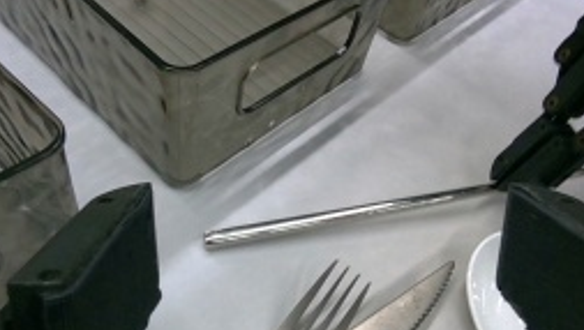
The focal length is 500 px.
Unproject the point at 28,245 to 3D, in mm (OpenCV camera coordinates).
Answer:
(-92, 28, 172)

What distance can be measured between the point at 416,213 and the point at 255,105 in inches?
3.86

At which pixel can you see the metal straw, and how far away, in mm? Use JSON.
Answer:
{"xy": [342, 215], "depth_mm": 244}

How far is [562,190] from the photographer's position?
11.13 inches

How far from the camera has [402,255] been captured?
0.237 meters

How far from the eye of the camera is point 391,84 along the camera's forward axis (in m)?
0.313

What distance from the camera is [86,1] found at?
19.6 cm

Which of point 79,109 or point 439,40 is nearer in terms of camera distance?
point 79,109

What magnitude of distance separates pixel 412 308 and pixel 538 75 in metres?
0.223

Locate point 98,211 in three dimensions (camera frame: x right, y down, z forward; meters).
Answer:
(-0.033, 0.008, 0.085)

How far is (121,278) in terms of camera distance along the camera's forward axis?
0.080m

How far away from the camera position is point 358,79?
0.311m

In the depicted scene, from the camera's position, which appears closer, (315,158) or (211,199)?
(211,199)

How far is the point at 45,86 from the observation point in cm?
26.4

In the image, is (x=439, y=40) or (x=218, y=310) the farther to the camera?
(x=439, y=40)

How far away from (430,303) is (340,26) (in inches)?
7.21

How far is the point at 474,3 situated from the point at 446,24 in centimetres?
4.4

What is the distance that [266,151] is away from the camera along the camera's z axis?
263 mm
